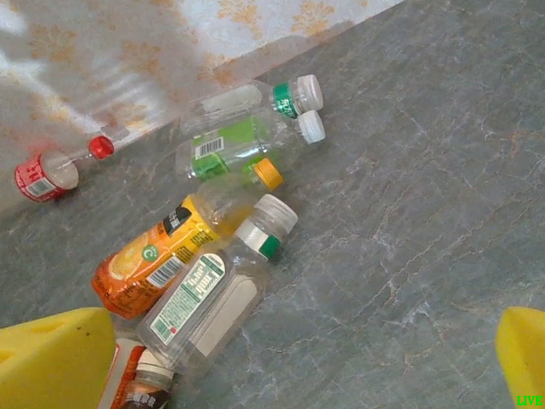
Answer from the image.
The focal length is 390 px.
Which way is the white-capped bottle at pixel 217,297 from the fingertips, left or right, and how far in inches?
2.7 to the left
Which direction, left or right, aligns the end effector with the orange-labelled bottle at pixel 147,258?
left
